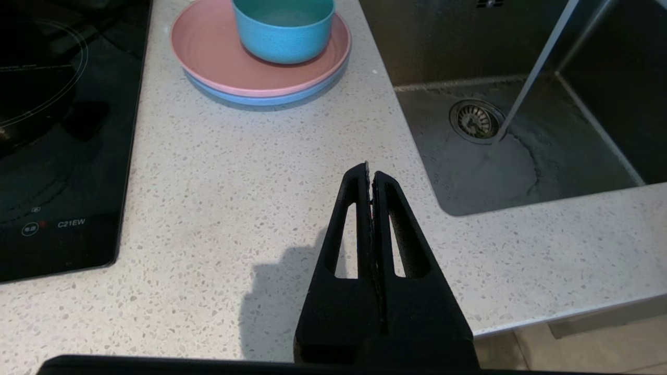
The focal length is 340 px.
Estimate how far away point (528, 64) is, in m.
0.699
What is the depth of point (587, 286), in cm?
26.3
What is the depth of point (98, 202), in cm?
26.8
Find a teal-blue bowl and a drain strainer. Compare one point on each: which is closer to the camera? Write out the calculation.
Teal-blue bowl: at (290, 45), depth ≈ 33.8 cm
Drain strainer: at (476, 117), depth ≈ 65.7 cm
Comparison: 33.8 < 65.7
Closer to the camera: teal-blue bowl
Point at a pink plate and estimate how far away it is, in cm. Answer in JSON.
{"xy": [214, 58], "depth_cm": 35.8}
